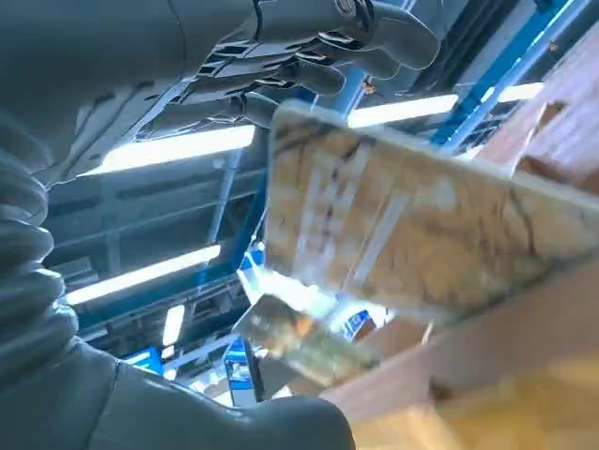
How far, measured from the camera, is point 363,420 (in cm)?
14.9

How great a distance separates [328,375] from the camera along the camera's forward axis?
163mm

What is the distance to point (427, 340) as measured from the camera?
10.7 cm

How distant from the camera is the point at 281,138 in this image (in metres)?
0.07

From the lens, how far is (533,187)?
5.7 cm

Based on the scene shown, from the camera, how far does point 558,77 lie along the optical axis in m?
0.19

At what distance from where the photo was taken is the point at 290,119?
6.2 centimetres

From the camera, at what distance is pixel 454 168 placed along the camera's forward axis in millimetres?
59
